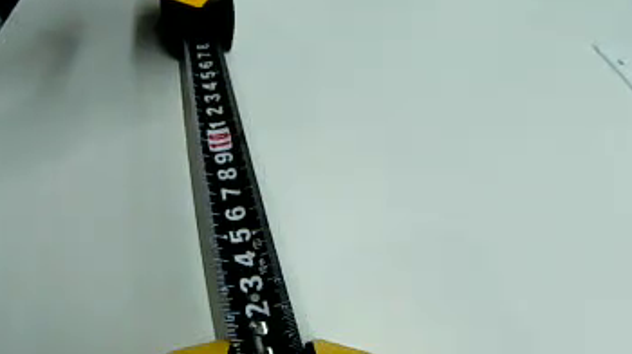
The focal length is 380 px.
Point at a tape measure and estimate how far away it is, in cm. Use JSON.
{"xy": [253, 315], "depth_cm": 11.8}
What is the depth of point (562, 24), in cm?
29.6
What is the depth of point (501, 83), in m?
0.23
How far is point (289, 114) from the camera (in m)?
0.20
